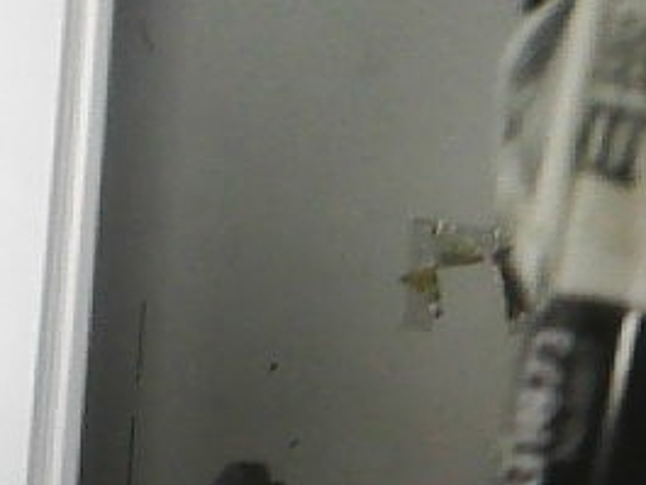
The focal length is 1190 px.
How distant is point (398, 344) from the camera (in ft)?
3.439

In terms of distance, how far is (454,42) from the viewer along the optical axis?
1.085 metres

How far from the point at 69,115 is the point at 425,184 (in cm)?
69.2

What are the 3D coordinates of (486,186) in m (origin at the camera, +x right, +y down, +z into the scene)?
(0.145, -0.051, 1.061)

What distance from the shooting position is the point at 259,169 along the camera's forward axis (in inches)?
42.73

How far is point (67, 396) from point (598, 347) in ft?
1.038

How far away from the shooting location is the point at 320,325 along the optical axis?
3.472 ft

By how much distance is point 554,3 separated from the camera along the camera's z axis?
105mm

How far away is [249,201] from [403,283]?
15.5cm

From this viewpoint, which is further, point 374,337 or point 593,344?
point 374,337

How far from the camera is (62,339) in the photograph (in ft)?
1.274

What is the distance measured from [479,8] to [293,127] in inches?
7.90

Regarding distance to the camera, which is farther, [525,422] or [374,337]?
[374,337]

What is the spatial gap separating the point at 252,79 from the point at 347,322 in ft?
0.775

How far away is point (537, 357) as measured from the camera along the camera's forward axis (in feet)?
0.302

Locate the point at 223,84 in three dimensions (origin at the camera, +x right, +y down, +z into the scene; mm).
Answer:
(-87, -141, 1100)

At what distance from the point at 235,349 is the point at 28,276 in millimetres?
685

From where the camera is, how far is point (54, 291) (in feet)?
1.272

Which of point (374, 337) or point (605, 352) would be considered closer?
point (605, 352)

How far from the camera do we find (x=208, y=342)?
3.495 feet

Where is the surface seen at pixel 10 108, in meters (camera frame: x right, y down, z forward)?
(-0.093, -0.040, 0.382)
